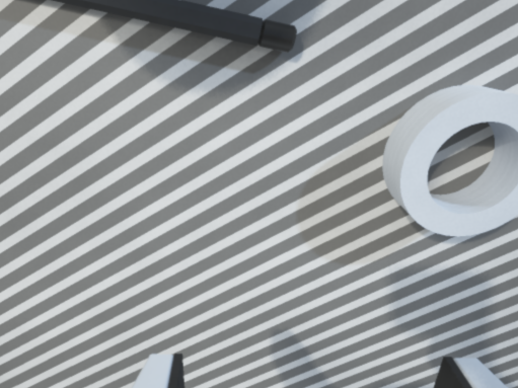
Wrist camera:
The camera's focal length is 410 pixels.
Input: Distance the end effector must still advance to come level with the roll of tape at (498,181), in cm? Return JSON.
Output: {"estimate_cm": 6.5}
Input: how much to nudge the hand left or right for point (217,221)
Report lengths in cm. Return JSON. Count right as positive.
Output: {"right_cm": -2.6}
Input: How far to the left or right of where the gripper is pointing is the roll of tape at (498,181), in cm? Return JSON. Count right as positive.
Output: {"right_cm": 7.6}
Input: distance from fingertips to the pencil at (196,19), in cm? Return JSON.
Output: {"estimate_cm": 11.2}
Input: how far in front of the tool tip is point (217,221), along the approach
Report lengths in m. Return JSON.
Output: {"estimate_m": 0.075}
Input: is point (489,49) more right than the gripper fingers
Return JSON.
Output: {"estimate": true}
